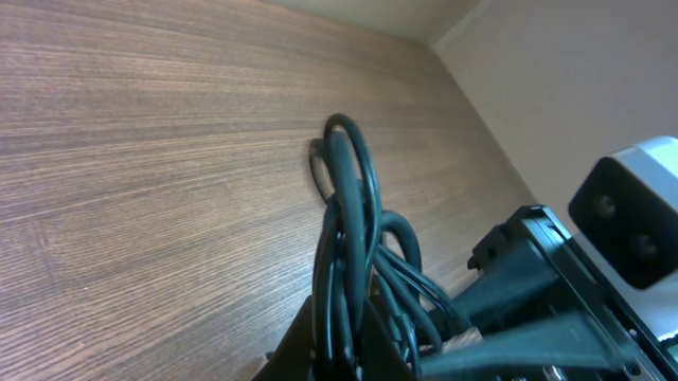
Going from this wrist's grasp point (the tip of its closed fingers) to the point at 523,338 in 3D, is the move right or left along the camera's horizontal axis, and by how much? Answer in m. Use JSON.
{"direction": "right", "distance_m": 0.073}

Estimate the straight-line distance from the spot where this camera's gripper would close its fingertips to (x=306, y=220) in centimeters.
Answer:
25.8

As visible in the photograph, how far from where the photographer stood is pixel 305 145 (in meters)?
0.408

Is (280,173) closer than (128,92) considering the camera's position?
No

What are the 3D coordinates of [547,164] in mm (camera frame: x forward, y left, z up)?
(818, -498, 64)

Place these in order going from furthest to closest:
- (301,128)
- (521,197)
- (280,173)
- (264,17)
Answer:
(521,197) → (264,17) → (301,128) → (280,173)

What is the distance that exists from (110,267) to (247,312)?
0.100 meters

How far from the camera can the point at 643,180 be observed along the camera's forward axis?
11.7 cm

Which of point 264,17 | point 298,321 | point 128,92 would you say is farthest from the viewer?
point 264,17

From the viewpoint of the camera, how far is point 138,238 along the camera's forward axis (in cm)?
24.4

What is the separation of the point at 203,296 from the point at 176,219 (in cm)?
6.4

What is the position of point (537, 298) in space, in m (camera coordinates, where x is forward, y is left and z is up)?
(0.161, -0.094, -0.051)

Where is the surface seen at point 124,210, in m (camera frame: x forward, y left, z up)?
(0.248, 0.156, -0.014)

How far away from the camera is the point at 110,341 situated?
0.678ft

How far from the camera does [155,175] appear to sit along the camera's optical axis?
0.275 metres

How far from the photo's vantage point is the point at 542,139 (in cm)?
81.4

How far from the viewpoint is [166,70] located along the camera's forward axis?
1.097 feet

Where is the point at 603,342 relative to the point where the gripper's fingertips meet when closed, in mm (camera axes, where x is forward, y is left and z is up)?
(37, -104, -25)

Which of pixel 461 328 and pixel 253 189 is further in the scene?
pixel 253 189

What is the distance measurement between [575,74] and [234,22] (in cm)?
72.6

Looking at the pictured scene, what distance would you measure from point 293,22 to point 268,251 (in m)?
0.389

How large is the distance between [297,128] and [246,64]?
0.100 m

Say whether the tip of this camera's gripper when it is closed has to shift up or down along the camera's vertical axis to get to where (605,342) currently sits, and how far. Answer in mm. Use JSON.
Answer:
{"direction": "down", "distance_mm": 25}

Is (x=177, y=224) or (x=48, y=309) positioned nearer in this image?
(x=48, y=309)

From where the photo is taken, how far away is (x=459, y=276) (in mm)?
473

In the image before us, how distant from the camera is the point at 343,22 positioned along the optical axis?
652 millimetres

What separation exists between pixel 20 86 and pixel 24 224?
0.360 ft
